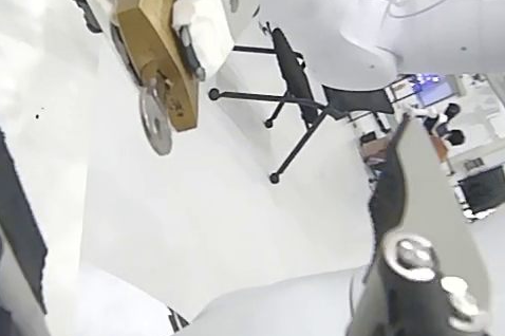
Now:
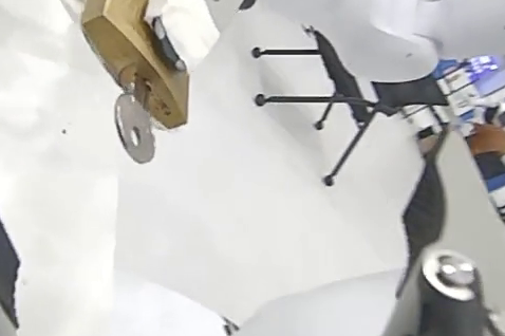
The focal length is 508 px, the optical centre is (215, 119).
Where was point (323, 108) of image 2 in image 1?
[274, 107]
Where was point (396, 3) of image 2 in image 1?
[364, 16]
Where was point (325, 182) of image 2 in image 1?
[271, 179]
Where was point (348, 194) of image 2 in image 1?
[292, 193]
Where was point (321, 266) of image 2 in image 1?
[262, 261]
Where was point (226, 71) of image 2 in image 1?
hidden
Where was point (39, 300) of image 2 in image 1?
hidden
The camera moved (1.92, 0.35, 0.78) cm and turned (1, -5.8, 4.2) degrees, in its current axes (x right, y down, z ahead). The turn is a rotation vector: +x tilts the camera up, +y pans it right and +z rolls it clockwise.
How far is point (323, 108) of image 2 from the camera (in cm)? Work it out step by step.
Match in image 1: (274, 107)
Lens distortion: small
With the camera's turn undone = (274, 107) rotated by (-1, 5.8, -4.2) degrees = (326, 109)
Disparity in x = 326 − 323 = 3 px, too small to triangulate
Depth ≈ 344.2 cm
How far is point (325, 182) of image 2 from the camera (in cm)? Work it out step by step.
Match in image 1: (271, 179)
Lens distortion: small
With the camera's turn undone = (271, 179) rotated by (-1, 5.8, -4.2) degrees = (329, 183)
Disparity in x = 329 − 325 = 4 px, too small to triangulate
Depth ≈ 280.7 cm
